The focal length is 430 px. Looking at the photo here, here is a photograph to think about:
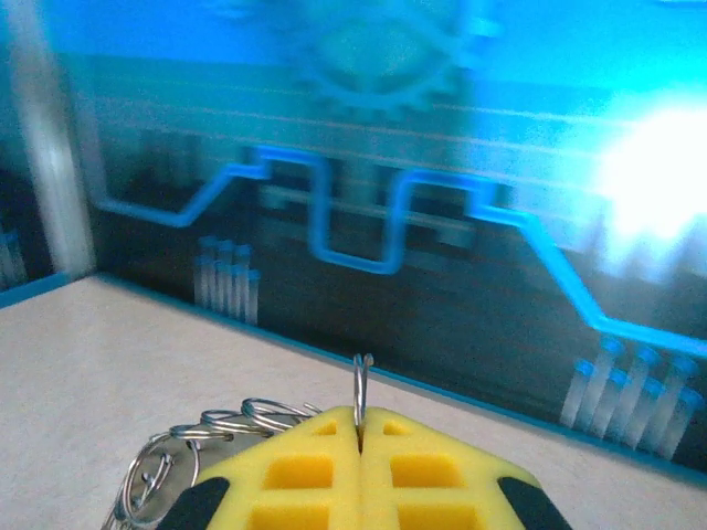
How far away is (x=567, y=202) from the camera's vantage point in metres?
0.48

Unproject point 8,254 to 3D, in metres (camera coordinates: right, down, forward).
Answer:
(-0.627, -0.027, 0.773)

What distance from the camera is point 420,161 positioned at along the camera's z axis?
0.54 meters

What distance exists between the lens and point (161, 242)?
775 mm

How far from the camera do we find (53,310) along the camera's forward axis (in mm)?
723

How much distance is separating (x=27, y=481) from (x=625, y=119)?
27.60 inches

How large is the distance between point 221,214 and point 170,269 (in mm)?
178

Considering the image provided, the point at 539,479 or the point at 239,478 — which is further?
the point at 539,479

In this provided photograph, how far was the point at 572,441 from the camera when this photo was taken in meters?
0.53

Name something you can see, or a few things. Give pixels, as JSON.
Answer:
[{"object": "keyring", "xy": [361, 381]}]

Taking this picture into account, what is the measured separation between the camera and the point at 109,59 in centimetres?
68.8

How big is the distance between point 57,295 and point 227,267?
326 mm

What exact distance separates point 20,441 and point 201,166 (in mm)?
429

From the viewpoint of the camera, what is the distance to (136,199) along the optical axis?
2.513ft

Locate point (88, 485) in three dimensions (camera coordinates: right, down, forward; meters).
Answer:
(-0.266, 0.215, 0.427)

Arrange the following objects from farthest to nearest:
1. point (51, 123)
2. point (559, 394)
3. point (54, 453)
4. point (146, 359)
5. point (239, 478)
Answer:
point (51, 123)
point (146, 359)
point (559, 394)
point (54, 453)
point (239, 478)

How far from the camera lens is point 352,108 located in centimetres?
54.9
